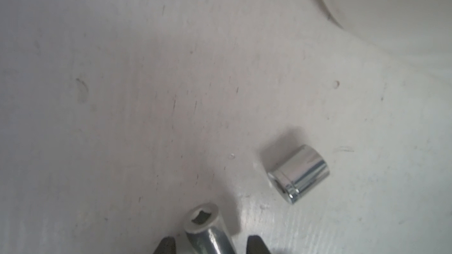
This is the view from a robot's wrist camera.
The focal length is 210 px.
**Question:** Before I go further, how long is the short socket @ (298,174)? Report lengths in mm.
**Answer:** 25

**Question:** the depth at the long chrome socket @ (210,242)? Report lengths in mm.
**Answer:** 89

**Question:** Work out how far the short socket @ (298,174) is from the camera's viewpoint. Report lengths in mm.
**Answer:** 98

